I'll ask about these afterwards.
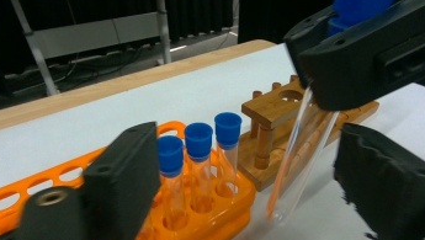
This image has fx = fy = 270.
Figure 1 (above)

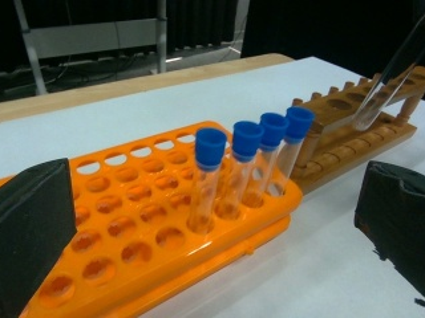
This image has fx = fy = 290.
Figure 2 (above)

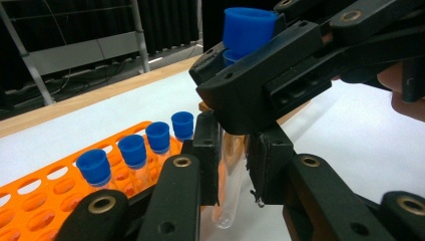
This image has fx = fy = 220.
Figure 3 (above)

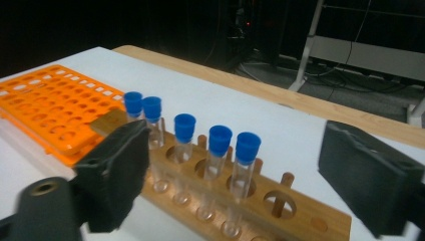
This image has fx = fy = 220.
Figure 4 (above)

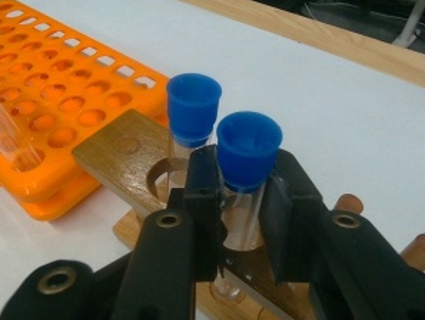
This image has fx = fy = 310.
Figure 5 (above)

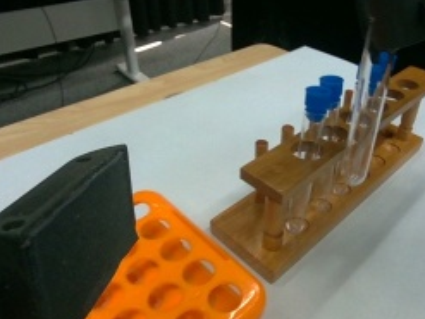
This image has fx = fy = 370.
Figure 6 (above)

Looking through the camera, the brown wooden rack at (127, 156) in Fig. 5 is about 12.6cm away.
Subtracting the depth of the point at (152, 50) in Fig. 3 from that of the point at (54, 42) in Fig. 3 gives -70.5cm.
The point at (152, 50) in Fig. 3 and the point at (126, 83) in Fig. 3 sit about 197.4cm from each other.
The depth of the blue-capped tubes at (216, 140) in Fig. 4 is 14.7cm.
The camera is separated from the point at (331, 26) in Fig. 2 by 115.7cm.
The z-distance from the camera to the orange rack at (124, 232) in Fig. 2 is 17.9cm.
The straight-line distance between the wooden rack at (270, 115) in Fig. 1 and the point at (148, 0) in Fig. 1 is 214.0cm.
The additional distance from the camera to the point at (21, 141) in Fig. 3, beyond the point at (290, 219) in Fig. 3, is 24.6cm.
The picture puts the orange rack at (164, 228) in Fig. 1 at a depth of 17.7cm.
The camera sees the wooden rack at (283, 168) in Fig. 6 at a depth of 23.0cm.
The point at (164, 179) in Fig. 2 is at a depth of 22.0cm.
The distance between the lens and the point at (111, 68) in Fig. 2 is 202.2cm.
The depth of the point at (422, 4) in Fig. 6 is 13.3cm.
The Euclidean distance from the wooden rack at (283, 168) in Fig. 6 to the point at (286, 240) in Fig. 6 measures 7.1cm.
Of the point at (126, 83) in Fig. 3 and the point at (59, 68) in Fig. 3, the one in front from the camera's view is the point at (126, 83) in Fig. 3.
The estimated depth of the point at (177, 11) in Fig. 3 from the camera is 231.8cm.
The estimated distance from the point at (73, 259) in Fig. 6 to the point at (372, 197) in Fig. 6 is 30.6cm.
